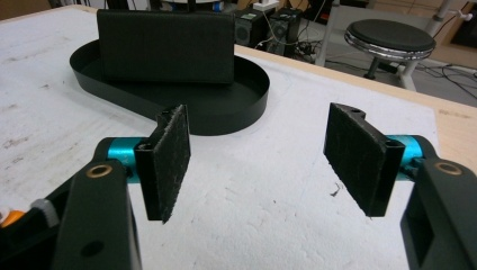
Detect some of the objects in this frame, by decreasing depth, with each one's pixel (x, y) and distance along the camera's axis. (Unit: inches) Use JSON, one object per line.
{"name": "black computer tower", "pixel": [286, 23], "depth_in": 62.1}
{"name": "black computer tower", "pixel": [251, 25], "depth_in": 58.9}
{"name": "black round stool", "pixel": [385, 39], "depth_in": 33.5}
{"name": "black rectangular case", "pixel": [165, 46], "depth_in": 13.1}
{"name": "black oval tray", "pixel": [213, 109], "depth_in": 12.3}

